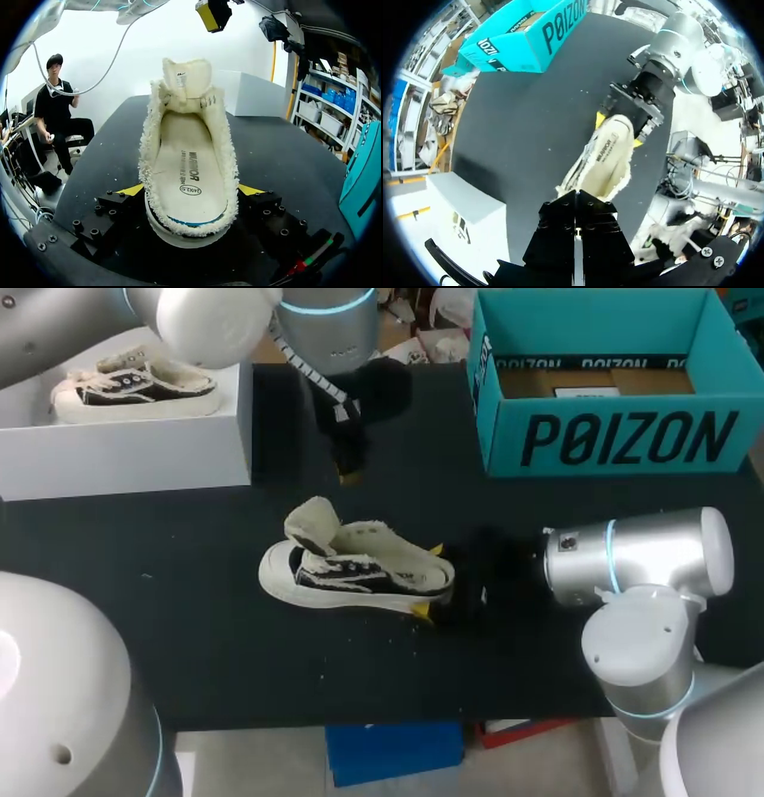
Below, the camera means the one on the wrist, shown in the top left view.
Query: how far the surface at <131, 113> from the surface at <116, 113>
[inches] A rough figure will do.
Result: They're about 2 inches apart.
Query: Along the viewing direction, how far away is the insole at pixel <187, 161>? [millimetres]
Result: Looks like 133 millimetres.
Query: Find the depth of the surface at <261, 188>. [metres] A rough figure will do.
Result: 0.13 metres.
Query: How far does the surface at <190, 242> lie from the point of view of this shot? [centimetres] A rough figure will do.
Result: Looks like 6 centimetres.
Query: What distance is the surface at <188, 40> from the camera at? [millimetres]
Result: It's about 1083 millimetres away.
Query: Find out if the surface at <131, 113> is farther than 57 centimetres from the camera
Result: No.
